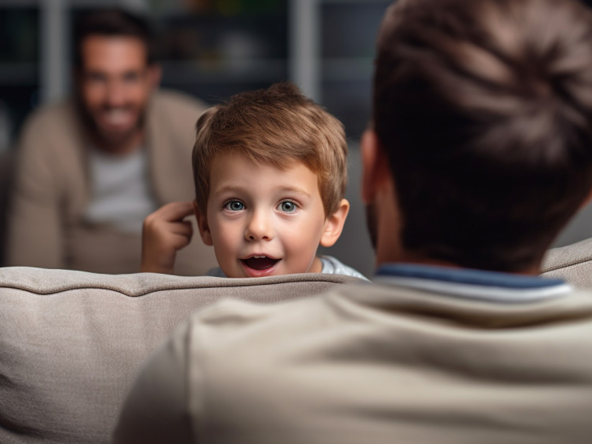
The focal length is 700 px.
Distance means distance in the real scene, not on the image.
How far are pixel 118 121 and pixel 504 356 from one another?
7.34 feet

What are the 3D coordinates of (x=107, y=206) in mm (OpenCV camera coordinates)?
(-683, -55, 2528)

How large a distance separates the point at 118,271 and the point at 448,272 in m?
2.01

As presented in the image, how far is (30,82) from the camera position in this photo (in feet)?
14.1

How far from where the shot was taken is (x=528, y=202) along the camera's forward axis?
0.50m

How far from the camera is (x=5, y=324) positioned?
0.71 meters

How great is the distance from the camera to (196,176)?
112 centimetres

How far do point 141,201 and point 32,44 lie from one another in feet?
7.31

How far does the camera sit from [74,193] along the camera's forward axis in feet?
8.13

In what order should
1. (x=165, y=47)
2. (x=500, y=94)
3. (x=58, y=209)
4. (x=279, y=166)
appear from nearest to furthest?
(x=500, y=94) < (x=279, y=166) < (x=58, y=209) < (x=165, y=47)

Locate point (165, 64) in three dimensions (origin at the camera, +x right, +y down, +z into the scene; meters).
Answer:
(-0.81, -0.98, 4.33)

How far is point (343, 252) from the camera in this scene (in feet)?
6.94

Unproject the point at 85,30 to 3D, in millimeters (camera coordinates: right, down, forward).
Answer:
(-781, -710, 2600)

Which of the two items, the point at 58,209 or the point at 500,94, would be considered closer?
the point at 500,94

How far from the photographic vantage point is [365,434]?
1.65 feet

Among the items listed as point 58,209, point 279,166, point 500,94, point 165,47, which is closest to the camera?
point 500,94

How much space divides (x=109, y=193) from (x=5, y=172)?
1.50 ft

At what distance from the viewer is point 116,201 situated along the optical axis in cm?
253

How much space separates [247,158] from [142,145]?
5.37 ft

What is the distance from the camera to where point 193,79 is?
4.37 meters

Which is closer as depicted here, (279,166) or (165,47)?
(279,166)

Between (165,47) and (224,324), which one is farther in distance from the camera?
(165,47)

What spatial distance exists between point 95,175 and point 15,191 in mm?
286
